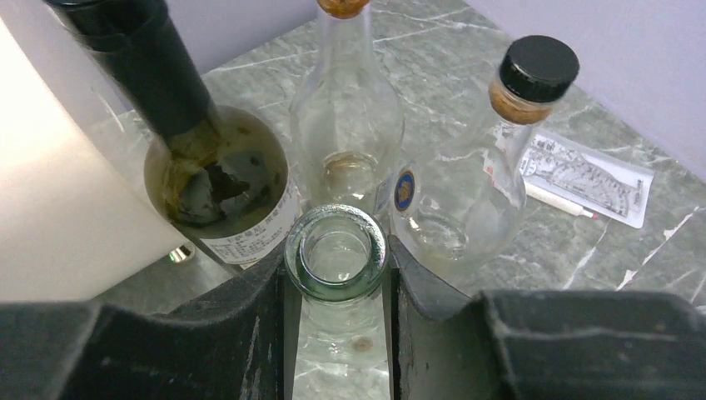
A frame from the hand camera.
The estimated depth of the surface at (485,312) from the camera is 37 millimeters.
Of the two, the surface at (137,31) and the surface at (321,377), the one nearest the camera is the surface at (137,31).
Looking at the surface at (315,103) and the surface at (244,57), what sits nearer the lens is the surface at (315,103).
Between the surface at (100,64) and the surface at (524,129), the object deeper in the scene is the surface at (524,129).
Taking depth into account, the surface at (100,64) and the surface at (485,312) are 136 millimeters apart.
